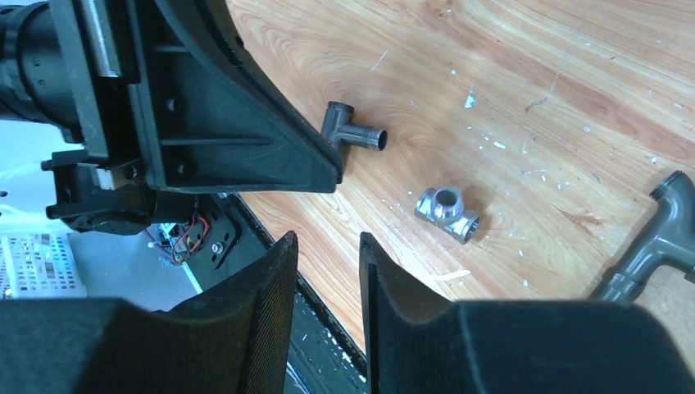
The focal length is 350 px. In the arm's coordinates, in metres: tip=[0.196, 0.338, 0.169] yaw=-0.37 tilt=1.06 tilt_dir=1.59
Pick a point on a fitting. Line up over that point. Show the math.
Fitting: pixel (440, 208)
Where the gripper would land: (446, 231)
Gap right in the image ≈ 0.006 m
Gap up in the image ≈ 0.016 m
Image right, in the arm's axes = (cos(yaw), sin(yaw)) = (cos(-0.37), sin(-0.37)) = (0.932, -0.362)
Image up, in the arm's axes = (-sin(yaw), cos(yaw)) = (0.362, 0.932)
Move = gap right × image right + gap up × image up = 0.006 × (0.932, -0.362) + 0.016 × (0.362, 0.932) = (0.011, 0.013) m
Target = tip + move = (0.196, 0.338) + (0.011, 0.013) = (0.207, 0.351) m
Length of the move = √(0.011² + 0.013²) = 0.017 m
Lined up before moving (within 0.02 m)? 0.017 < 0.02, so yes
